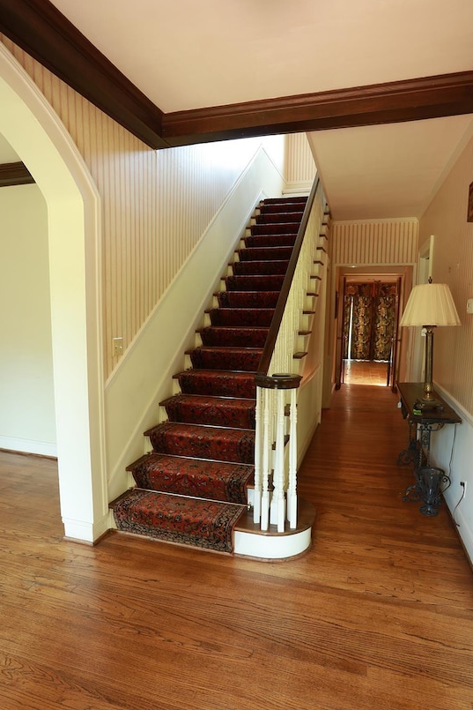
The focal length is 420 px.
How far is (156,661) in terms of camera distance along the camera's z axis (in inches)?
67.9

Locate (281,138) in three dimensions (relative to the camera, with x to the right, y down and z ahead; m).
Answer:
(0.80, -3.78, 7.49)

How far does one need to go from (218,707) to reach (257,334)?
296 centimetres

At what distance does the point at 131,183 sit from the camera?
2988 mm

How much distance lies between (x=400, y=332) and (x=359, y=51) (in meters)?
6.17

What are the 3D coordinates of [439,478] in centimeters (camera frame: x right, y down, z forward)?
(153, 93, 307)

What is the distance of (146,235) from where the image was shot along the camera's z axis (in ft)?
10.5

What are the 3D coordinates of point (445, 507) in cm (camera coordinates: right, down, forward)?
(162, 119, 314)

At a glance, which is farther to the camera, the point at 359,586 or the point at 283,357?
the point at 283,357

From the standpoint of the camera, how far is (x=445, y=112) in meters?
2.47

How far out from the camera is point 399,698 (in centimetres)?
153

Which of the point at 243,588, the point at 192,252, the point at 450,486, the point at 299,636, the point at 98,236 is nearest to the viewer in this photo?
the point at 299,636

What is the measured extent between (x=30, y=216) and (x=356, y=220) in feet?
13.5

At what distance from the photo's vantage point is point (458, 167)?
3292 millimetres

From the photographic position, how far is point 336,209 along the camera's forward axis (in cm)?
529

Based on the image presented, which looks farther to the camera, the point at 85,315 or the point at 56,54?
the point at 85,315

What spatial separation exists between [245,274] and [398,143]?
87.9 inches

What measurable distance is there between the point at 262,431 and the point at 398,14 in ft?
6.94

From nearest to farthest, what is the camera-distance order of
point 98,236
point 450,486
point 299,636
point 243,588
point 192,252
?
point 299,636 < point 243,588 < point 98,236 < point 450,486 < point 192,252

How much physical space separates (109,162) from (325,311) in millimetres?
3586

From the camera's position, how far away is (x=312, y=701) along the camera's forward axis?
1.52 meters

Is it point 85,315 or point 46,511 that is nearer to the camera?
point 85,315

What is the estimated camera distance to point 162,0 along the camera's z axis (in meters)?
1.84
